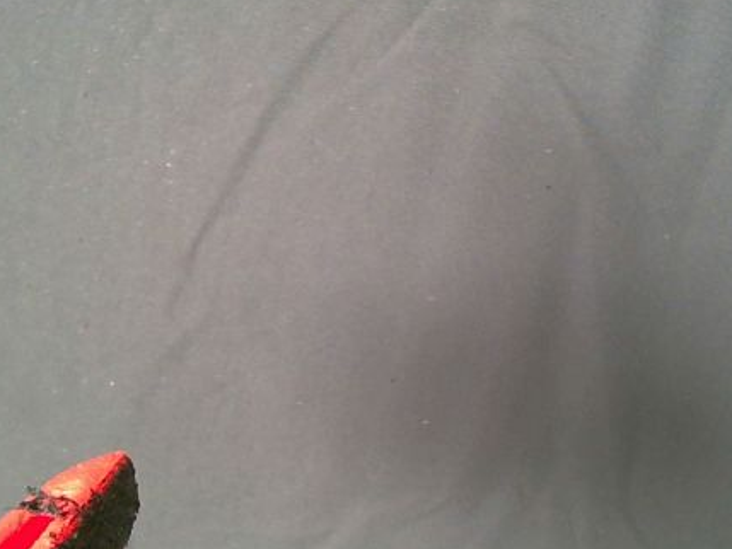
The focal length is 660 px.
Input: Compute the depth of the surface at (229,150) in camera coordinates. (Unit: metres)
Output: Roughly 0.227 metres from the viewpoint.
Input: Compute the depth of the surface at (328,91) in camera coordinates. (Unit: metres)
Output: Roughly 0.222 metres from the viewpoint.
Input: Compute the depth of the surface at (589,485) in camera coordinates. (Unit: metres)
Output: Roughly 0.251 metres from the viewpoint.
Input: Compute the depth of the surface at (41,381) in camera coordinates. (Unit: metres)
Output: Roughly 0.248 metres from the viewpoint.
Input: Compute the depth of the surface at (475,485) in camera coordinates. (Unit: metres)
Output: Roughly 0.253 metres from the viewpoint.
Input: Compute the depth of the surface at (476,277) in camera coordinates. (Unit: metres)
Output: Roughly 0.234 metres from the viewpoint.
